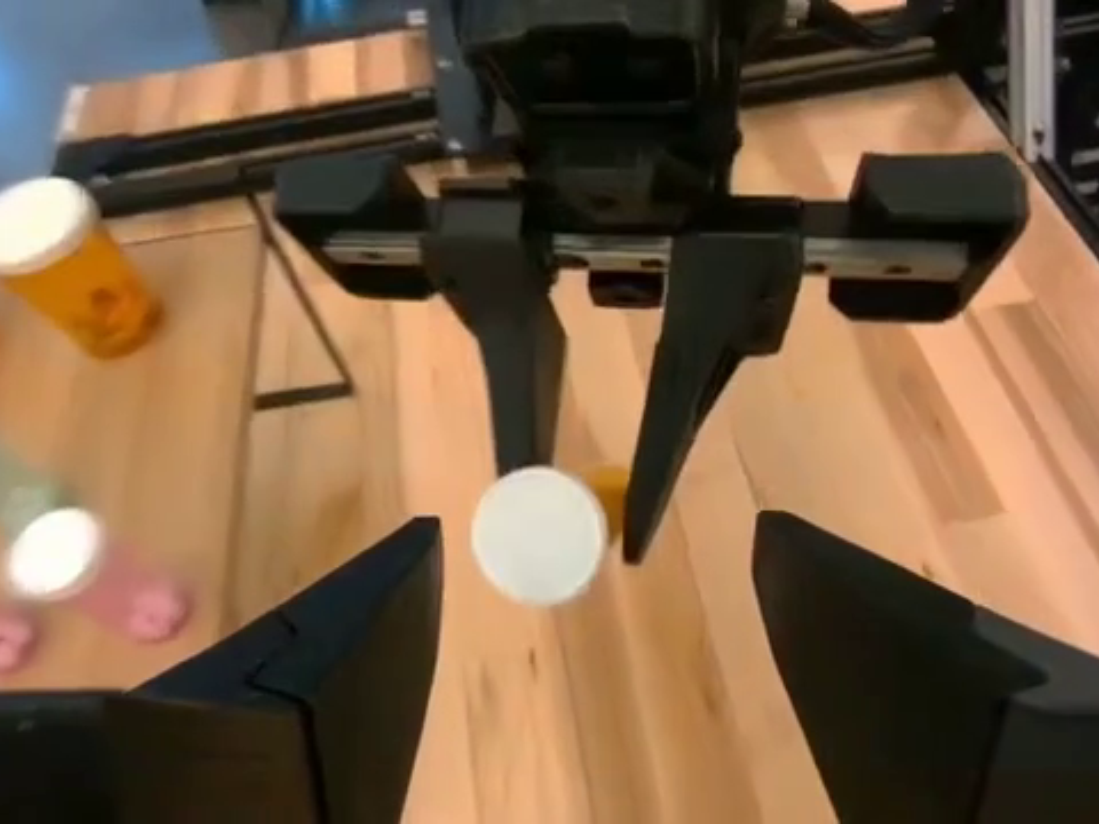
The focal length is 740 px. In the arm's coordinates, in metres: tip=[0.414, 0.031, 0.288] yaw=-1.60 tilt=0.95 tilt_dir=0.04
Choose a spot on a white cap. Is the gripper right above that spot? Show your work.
White cap: pixel (539, 523)
Going straight down, the gripper lands at: (611, 804)
Error right in the image ~ -0.012 m
Error up in the image ~ 0.018 m
Image right, in the arm's axes = (cos(yaw), sin(yaw)) = (cos(-1.60), sin(-1.60)) = (-0.029, -1.000)
Image up, in the arm's axes = (-sin(yaw), cos(yaw)) = (1.000, -0.029)
Move = error right * image right + error up * image up = -0.012 * (-0.029, -1.000) + 0.018 * (1.000, -0.029) = (0.018, 0.011) m
Goal = tip + move = (0.414, 0.031) + (0.018, 0.011) = (0.432, 0.042) m
Length of the move = sqrt(0.018**2 + 0.011**2) = 0.021 m
Lined up (within 0.02 m)? 0.021 >= 0.02, so no
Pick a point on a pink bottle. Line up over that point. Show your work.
Pink bottle: pixel (67, 568)
Going straight down, the gripper lands at: (611, 804)
Error right in the image ~ -0.148 m
Error up in the image ~ 0.035 m
Image right, in the arm's axes = (cos(yaw), sin(yaw)) = (cos(-1.60), sin(-1.60)) = (-0.029, -1.000)
Image up, in the arm's axes = (-sin(yaw), cos(yaw)) = (1.000, -0.029)
Move = error right * image right + error up * image up = -0.148 * (-0.029, -1.000) + 0.035 * (1.000, -0.029) = (0.039, 0.147) m
Goal = tip + move = (0.414, 0.031) + (0.039, 0.147) = (0.453, 0.178) m
Length of the move = sqrt(0.039**2 + 0.147**2) = 0.152 m
Already lined up (within 0.02 m)? 0.152 >= 0.02, so no
